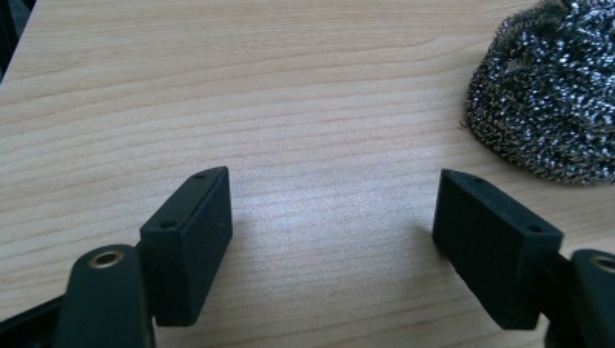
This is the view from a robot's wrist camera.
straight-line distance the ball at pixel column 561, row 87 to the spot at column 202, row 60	130 mm
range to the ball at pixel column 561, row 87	96 mm
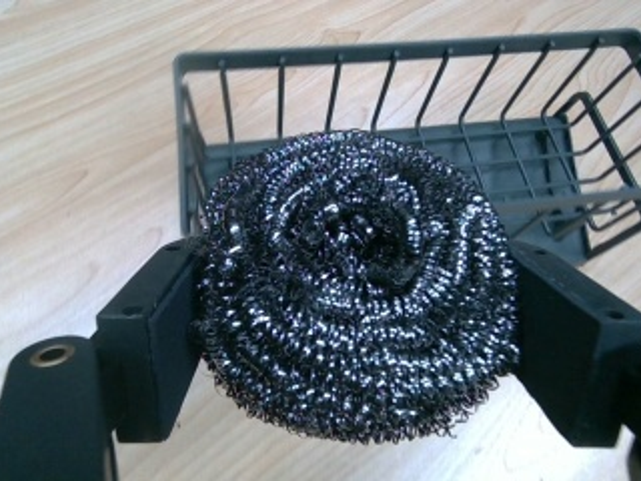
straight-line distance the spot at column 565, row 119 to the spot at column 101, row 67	319 mm
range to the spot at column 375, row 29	354 mm
